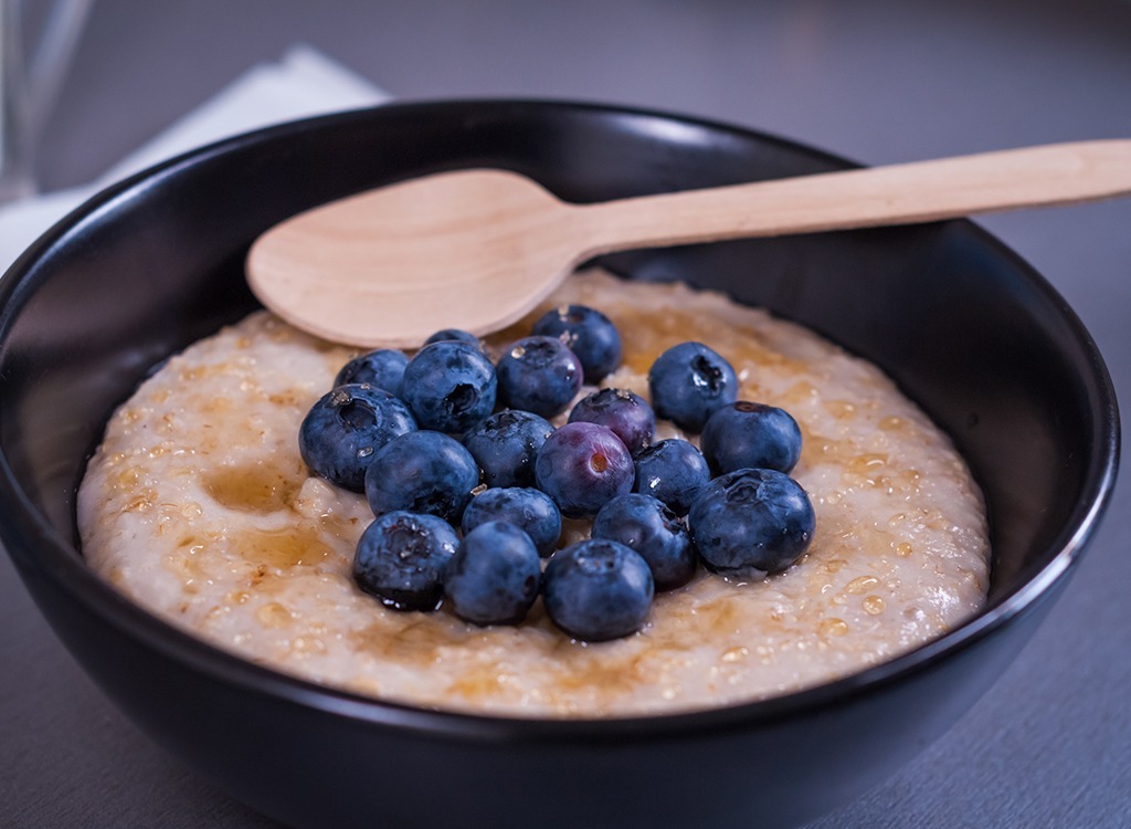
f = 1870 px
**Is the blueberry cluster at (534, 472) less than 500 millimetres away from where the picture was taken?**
yes

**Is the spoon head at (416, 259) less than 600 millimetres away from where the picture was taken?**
yes

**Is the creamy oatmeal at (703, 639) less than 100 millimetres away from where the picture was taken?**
no

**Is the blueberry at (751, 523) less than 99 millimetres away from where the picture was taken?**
no

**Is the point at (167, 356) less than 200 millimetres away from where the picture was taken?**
no

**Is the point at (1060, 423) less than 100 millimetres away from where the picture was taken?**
no

